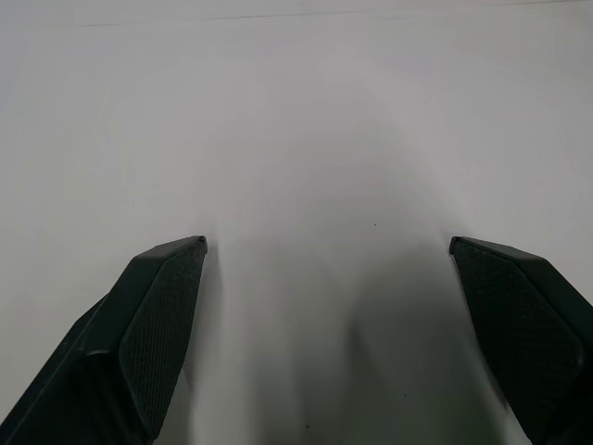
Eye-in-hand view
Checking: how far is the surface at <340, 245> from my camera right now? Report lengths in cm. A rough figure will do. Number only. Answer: 11
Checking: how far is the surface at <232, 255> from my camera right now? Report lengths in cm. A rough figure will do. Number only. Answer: 11
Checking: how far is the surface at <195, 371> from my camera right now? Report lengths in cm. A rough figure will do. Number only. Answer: 9
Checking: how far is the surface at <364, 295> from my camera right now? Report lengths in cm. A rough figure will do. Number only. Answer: 10
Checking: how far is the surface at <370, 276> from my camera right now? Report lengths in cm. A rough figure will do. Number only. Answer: 10
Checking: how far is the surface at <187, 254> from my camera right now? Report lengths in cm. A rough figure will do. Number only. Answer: 9
